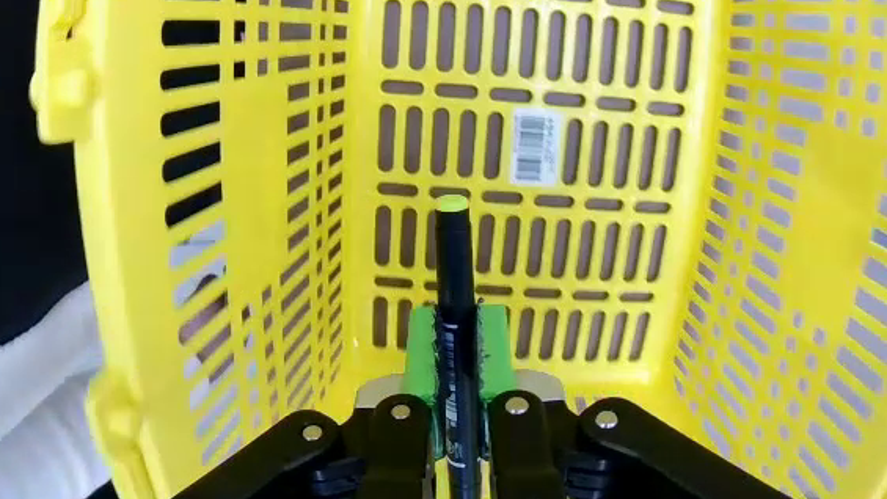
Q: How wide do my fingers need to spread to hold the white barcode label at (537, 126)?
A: About 1.0 in
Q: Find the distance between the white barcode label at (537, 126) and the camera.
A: About 11.3 in
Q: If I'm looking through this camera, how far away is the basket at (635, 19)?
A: About 10.8 in
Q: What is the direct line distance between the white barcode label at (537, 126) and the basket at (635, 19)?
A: About 3.0 in
